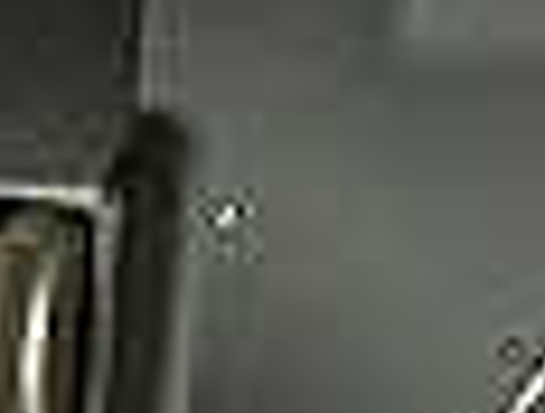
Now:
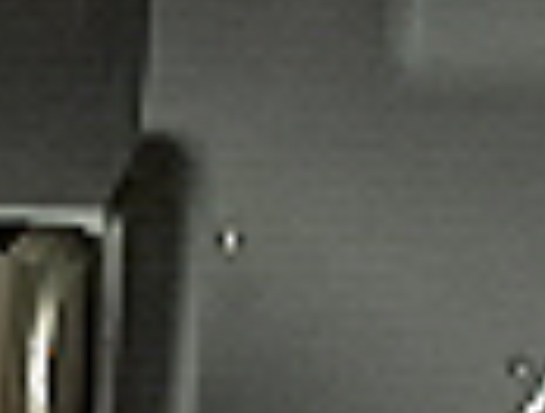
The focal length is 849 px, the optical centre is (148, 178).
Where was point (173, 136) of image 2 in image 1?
[169, 114]
